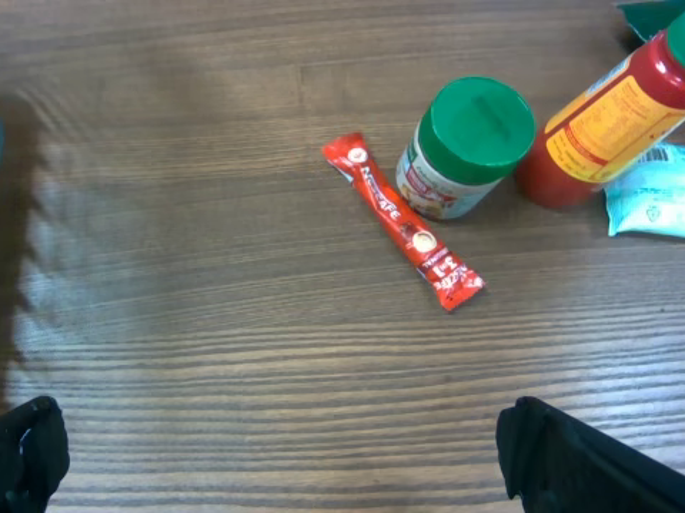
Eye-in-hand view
### Estimate how far the red packet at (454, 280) sits to the left or right of the gripper tips.
right: 4.6 inches

### Is the bottle at (594, 140) left or right of the robot hand?
right

### Give the up/down error between the gripper's forward axis and the bottle at (594, 140), measured in the wrist camera view.
up: 0.5 inches

### How far does the hand need to go straight ahead to be even with the bottle at (594, 140)?
8.6 inches

### How far forward until the jaws are level with the red packet?
8.4 inches

